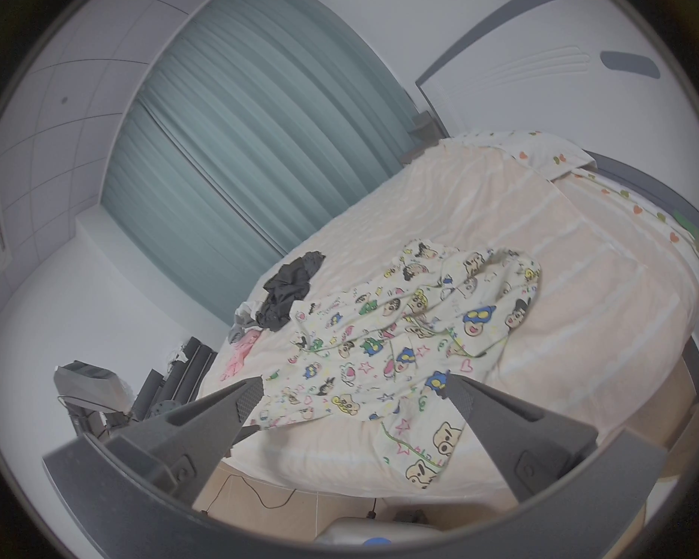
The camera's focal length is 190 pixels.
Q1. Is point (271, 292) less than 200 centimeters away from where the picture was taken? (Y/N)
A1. Y

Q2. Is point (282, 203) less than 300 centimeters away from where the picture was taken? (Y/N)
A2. Y

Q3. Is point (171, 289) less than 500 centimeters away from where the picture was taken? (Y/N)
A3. Y

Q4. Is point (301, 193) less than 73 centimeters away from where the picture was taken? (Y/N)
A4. N

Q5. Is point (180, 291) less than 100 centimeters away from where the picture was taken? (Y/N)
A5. N

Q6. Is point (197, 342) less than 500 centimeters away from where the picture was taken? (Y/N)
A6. Y

